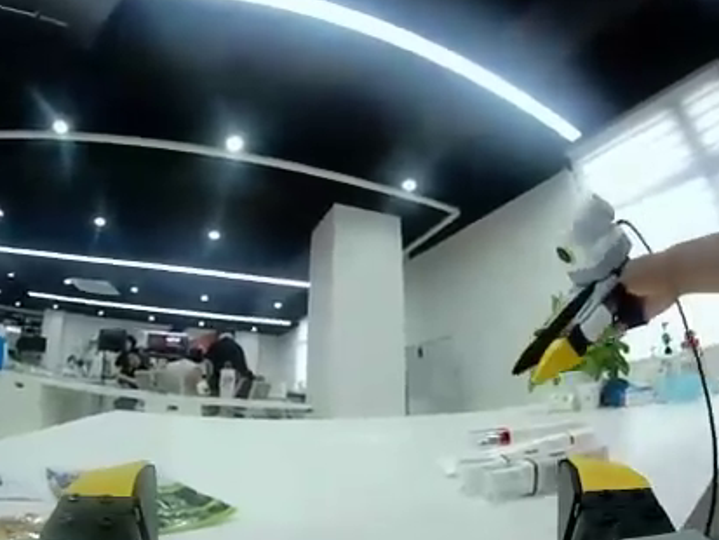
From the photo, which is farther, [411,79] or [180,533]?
[411,79]

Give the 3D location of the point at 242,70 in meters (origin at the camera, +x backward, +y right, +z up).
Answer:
(-2.102, -0.758, 1.335)

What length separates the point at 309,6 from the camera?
148.6 centimetres

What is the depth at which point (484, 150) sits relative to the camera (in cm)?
283.9

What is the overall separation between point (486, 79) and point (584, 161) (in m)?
1.269

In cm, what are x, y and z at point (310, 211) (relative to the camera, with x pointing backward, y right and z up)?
(-370.9, -49.4, 59.6)

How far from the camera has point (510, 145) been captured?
9.006ft

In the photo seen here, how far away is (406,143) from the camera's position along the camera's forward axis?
2.830 metres

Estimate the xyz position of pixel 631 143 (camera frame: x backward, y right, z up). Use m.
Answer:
(-2.119, 2.059, 0.996)

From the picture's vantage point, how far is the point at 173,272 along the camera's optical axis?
466.5 centimetres

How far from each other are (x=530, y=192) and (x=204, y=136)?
2857mm

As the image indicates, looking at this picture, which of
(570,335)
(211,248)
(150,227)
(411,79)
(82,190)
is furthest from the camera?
(211,248)

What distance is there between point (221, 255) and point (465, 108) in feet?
10.964

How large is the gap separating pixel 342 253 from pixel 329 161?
2.680 feet

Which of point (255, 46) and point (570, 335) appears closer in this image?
point (570, 335)

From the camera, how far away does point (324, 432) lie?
73.8 cm

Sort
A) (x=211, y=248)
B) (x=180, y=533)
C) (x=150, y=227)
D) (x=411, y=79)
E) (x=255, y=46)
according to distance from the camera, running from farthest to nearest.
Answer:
1. (x=211, y=248)
2. (x=150, y=227)
3. (x=411, y=79)
4. (x=255, y=46)
5. (x=180, y=533)

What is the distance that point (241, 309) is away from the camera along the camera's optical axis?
5272mm

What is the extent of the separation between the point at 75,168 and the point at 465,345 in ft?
13.829

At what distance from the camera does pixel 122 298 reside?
485.9cm

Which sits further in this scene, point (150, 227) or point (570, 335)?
point (150, 227)

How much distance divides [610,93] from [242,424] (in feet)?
9.781

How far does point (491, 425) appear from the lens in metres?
0.773
